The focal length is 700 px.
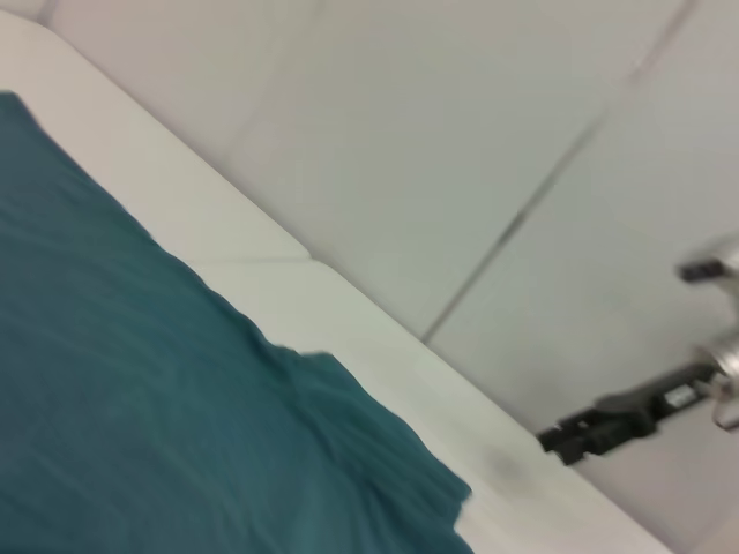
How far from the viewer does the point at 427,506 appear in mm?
513

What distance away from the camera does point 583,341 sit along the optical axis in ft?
2.64

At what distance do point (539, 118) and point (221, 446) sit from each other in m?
0.54

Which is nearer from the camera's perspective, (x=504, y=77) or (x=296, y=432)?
(x=296, y=432)

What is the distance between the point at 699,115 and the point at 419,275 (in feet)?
1.15

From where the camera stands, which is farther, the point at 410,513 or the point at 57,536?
the point at 410,513

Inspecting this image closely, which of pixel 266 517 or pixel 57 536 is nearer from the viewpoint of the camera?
pixel 57 536

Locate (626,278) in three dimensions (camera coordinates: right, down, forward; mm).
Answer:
(291, -3, 780)

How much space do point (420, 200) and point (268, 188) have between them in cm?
22.0

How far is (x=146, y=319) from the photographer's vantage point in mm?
525

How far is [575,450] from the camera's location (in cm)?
57.1

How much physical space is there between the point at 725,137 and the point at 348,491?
1.773ft

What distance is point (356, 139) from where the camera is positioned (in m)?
0.90

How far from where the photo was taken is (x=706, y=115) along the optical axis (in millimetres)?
736

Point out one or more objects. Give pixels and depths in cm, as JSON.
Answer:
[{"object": "shirt", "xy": [139, 392], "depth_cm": 44.4}]

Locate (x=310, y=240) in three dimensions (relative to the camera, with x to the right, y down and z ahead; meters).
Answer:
(-0.069, -0.054, 0.933)

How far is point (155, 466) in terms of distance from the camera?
39.6cm

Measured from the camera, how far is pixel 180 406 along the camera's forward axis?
45.7 cm
